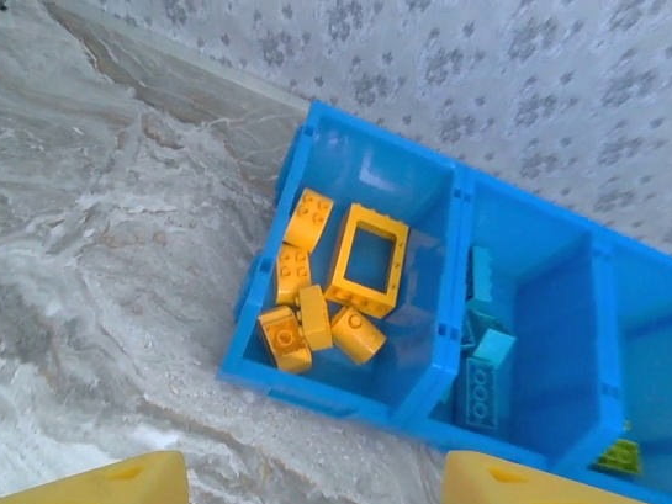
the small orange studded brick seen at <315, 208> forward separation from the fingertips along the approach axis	38.0 cm
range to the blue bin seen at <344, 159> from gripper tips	39.5 cm
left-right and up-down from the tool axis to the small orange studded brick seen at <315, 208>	right 0.1 cm, down 5.1 cm
